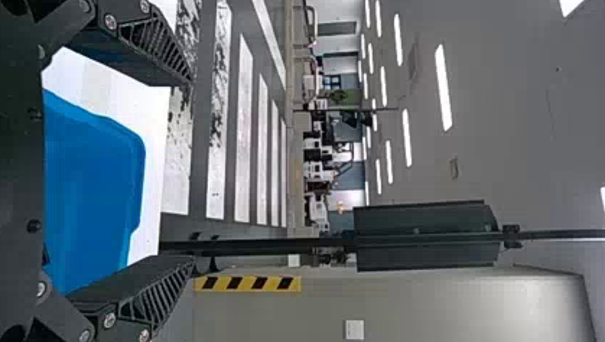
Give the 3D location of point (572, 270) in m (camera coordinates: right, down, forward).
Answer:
(1.874, 0.692, 2.139)

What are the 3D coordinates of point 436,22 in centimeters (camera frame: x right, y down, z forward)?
(204.1, -226.5, 469.3)

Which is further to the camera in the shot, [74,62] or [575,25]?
[575,25]

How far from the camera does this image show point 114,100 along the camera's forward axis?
0.47m

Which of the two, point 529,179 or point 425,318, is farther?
point 529,179

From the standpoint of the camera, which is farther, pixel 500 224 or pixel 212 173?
pixel 500 224

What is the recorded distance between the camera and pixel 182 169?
2.23 metres

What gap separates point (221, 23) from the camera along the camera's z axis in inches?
122.06

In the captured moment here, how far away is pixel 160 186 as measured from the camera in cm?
58.6

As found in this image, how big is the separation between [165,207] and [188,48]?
4.001 ft

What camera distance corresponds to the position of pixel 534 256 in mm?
2548

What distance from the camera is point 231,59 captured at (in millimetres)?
3359

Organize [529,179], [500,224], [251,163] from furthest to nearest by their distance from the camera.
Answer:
[251,163] > [500,224] > [529,179]

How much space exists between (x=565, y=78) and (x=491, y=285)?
5.074 feet

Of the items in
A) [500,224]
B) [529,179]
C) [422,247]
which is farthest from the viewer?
[500,224]

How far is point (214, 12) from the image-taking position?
2910 millimetres

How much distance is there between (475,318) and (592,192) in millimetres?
1107

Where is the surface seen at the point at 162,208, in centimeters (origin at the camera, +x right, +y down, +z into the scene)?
(-87.4, 23.4, 196.5)

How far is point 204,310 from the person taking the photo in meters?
2.29

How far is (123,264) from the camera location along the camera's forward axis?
1.243 ft

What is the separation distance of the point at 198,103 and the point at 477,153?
10.079ft

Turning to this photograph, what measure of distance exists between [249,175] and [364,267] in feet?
8.28

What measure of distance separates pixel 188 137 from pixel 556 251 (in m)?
2.86
